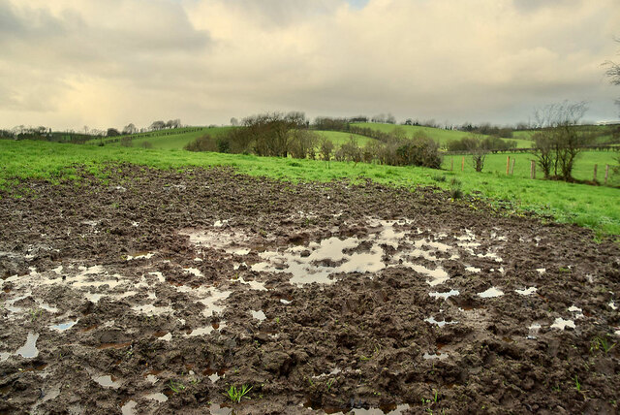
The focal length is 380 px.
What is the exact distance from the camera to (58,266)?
24.0 ft

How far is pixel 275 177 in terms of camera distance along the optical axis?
1952 centimetres

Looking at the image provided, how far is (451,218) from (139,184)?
12.5 meters

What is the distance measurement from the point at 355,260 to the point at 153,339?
451 cm

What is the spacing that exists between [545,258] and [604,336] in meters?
3.39

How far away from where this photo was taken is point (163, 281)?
266 inches

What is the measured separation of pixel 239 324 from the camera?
17.2 ft

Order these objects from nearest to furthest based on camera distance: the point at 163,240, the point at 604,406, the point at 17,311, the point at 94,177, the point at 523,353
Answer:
the point at 604,406 < the point at 523,353 < the point at 17,311 < the point at 163,240 < the point at 94,177

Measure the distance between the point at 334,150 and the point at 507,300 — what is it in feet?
109

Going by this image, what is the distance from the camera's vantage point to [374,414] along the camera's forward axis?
3.77 meters

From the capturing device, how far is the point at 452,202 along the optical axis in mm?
14703

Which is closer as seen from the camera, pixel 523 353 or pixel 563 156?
pixel 523 353

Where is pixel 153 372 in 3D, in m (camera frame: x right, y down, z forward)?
(-1.79, 1.89, 4.30)

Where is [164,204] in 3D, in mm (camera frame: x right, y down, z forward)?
(-4914, -114, 12656)

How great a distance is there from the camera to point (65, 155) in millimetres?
22938

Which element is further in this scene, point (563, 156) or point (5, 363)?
point (563, 156)

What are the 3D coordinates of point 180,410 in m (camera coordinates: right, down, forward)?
(-1.28, 2.01, 3.72)

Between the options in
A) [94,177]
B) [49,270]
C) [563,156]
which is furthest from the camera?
[563,156]

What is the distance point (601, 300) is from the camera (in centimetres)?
623

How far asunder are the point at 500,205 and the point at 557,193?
767 centimetres

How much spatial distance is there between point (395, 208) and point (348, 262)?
5505 mm

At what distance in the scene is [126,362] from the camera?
174 inches
